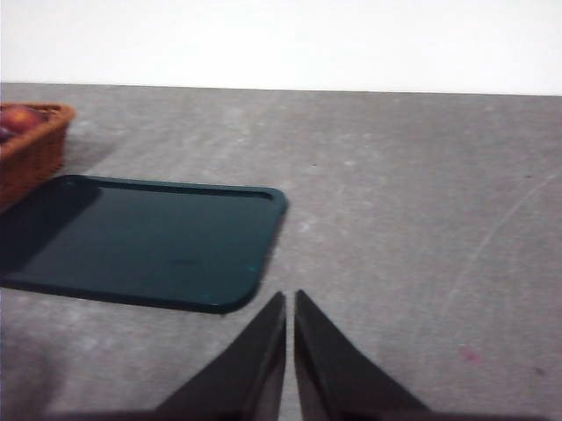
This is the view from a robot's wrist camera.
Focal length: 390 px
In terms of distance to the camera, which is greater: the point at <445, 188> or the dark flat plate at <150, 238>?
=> the point at <445, 188>
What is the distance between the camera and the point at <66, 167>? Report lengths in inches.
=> 18.7 in
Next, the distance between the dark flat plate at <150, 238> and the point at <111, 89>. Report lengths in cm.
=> 51.1 cm
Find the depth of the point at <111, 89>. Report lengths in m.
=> 0.740 m
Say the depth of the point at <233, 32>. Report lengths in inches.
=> 26.4 in
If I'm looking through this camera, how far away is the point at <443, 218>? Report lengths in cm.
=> 35.8 cm
